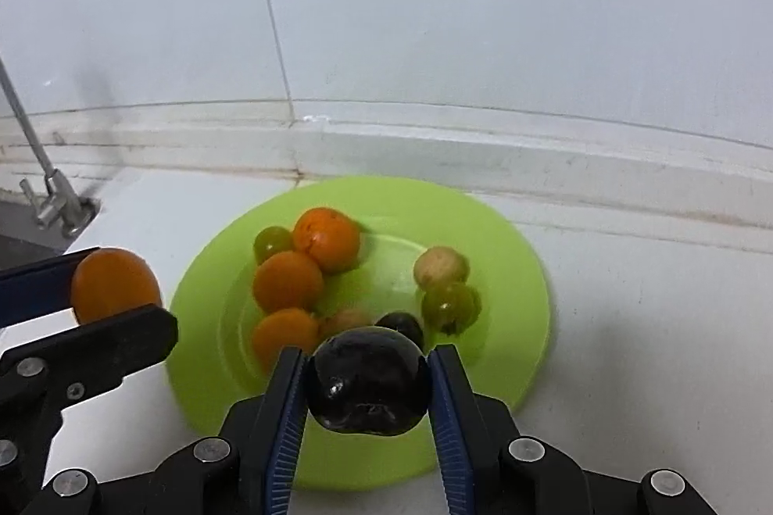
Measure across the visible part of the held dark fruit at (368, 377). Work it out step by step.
Actual span ≈ 2.6 cm
Endpoints: (368, 326), (368, 434)
Span in the image = 434 − 326 = 108 px
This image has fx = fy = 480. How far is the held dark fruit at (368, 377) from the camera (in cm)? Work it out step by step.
Depth = focal length × actual span / span in the image = 480 × 2.6 / 108 = 11.6 cm
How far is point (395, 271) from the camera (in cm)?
29.8
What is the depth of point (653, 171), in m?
0.30
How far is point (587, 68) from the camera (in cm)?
28.0
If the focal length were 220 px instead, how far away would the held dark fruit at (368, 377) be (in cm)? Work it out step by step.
Depth = focal length × actual span / span in the image = 220 × 2.6 / 108 = 5.3 cm
